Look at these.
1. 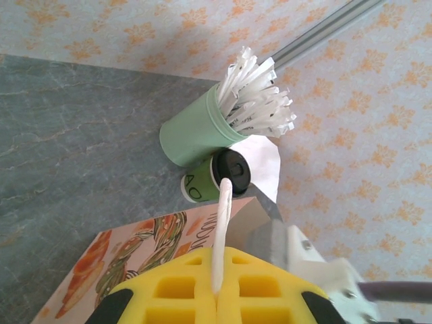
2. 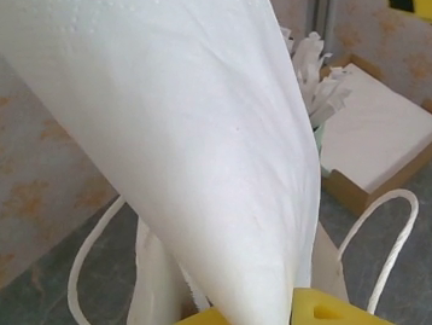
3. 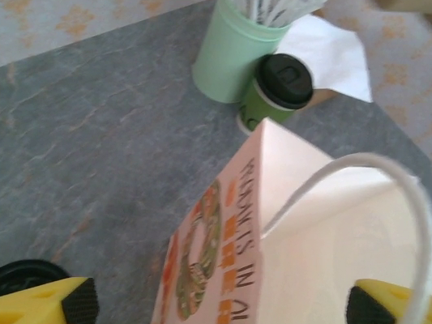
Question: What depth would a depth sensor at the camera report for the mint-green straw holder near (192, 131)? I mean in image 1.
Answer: 46.6 centimeters

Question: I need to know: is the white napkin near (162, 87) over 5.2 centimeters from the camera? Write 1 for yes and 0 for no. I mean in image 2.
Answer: 1

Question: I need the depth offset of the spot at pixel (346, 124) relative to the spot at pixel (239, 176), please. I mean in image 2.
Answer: 58.9 centimeters

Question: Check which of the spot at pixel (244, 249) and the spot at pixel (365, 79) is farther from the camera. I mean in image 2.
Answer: the spot at pixel (365, 79)

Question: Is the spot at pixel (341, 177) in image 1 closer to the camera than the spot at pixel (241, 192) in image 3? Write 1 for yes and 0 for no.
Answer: 0

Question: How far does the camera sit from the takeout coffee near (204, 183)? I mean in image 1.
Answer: 46.5 centimeters

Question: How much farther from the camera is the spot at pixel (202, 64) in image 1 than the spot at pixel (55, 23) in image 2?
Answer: 56.0 centimeters

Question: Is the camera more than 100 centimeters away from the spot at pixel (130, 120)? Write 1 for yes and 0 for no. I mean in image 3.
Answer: 0

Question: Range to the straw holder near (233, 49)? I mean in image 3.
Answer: 44.2 centimeters

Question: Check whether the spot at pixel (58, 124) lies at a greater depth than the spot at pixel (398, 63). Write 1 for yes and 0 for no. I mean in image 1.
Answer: 0

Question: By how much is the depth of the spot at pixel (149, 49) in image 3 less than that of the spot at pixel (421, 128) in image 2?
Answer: 10.8 centimeters

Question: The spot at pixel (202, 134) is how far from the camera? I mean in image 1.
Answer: 45.6 centimeters

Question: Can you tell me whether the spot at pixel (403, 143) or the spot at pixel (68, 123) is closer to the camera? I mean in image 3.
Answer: the spot at pixel (68, 123)

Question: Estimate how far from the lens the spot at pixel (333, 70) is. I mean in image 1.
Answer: 66.5 centimeters

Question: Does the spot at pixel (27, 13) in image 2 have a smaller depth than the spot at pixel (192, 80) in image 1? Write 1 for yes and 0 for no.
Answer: 1

